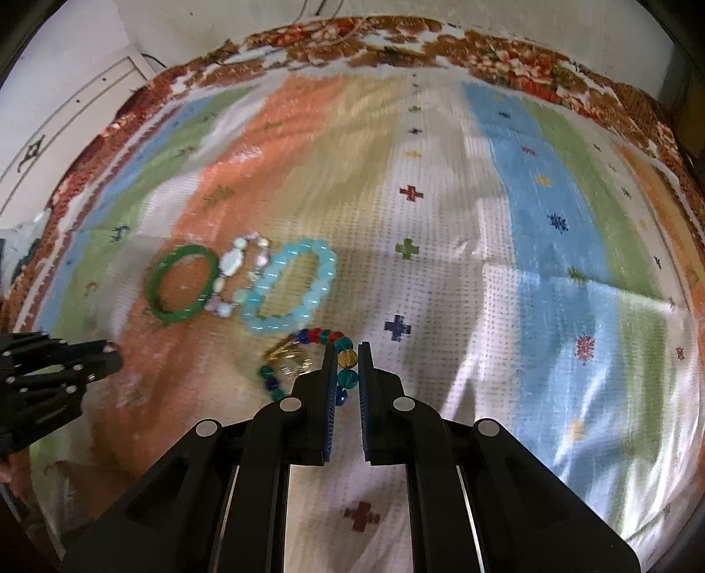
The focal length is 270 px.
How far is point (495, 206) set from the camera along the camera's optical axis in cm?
19.6

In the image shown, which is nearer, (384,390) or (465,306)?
(384,390)

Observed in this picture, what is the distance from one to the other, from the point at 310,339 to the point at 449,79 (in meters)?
0.49

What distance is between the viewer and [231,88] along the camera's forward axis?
0.43 meters

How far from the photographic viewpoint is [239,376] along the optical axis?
6.10 inches

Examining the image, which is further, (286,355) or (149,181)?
(149,181)

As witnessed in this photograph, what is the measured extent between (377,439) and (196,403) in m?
0.14

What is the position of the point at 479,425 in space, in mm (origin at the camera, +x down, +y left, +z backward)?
(37, -34, -61)

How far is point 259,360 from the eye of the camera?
15.9cm

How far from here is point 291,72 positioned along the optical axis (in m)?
0.42

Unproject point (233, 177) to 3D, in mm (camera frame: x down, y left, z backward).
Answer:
(-118, 125, -253)

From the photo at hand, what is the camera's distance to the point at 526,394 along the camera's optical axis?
0.13 m

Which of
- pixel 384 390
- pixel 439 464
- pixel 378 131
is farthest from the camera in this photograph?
pixel 378 131

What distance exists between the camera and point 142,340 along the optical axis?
6.73 inches

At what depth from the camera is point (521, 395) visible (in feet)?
0.43

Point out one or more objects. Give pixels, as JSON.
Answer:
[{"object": "green bangle", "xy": [182, 284]}, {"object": "multicolour bead bracelet", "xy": [345, 359]}]

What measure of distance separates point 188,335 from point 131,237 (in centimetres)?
17.2

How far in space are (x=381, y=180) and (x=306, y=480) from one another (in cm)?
23.0
